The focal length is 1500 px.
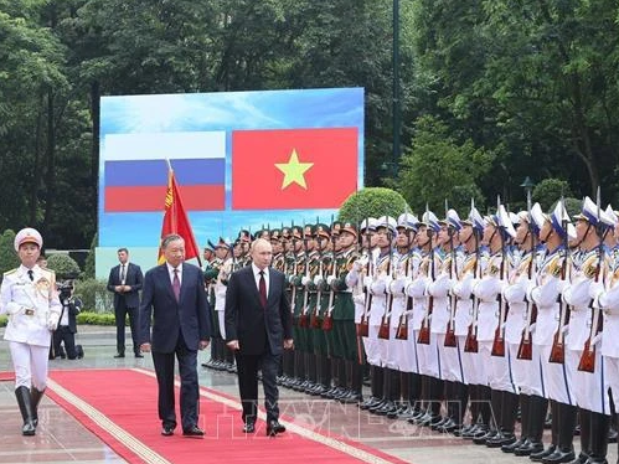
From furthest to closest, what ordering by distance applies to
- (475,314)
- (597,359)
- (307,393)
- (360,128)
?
(360,128)
(307,393)
(475,314)
(597,359)

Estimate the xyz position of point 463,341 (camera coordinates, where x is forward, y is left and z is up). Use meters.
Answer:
(12.90, -1.33, -0.95)

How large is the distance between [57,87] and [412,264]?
3414 cm

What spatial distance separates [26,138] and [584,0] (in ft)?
86.2

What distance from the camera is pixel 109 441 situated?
42.9ft

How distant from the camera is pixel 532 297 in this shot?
1141 centimetres

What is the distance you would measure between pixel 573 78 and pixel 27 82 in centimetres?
1828

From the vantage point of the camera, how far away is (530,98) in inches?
1378

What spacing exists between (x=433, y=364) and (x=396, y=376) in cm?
148

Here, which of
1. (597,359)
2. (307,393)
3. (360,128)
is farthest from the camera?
(360,128)

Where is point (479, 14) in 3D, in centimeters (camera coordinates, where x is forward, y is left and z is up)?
(3493, -397, 508)

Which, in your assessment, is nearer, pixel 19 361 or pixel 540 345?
pixel 540 345

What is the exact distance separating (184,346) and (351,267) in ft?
9.76

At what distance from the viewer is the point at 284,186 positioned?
108 ft

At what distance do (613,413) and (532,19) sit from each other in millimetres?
23148

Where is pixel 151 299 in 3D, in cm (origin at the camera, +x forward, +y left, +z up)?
(1376, 144, -62)

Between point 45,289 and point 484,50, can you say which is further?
point 484,50

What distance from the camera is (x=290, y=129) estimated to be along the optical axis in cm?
3352

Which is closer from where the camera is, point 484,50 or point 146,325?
point 146,325

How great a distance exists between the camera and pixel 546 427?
45.0 ft

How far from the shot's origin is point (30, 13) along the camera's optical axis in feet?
156

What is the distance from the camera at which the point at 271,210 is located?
32.9m

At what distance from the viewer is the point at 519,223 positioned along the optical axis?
12024 millimetres
